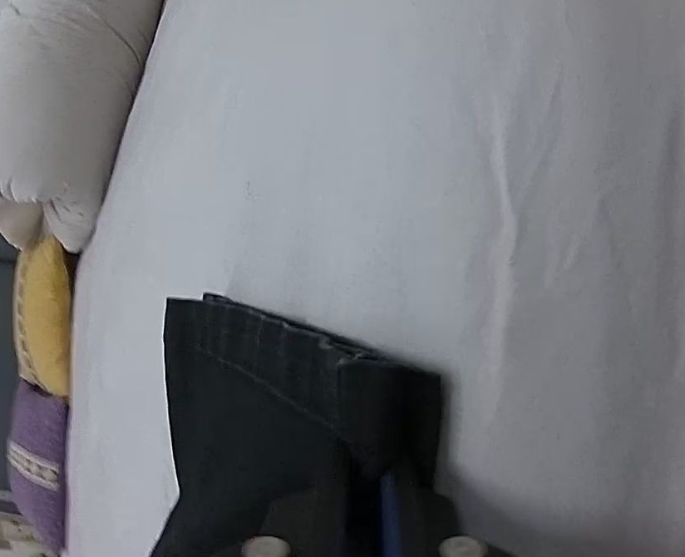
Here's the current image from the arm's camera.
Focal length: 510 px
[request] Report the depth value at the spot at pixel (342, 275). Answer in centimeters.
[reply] 19.7cm
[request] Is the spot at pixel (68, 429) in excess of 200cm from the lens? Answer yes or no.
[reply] No
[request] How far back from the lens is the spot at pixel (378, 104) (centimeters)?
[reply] 20.0cm
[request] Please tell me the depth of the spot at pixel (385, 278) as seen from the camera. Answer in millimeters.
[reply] 175mm
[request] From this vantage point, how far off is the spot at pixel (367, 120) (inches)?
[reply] 8.0in
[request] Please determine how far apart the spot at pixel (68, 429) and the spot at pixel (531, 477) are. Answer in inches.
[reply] 52.4in
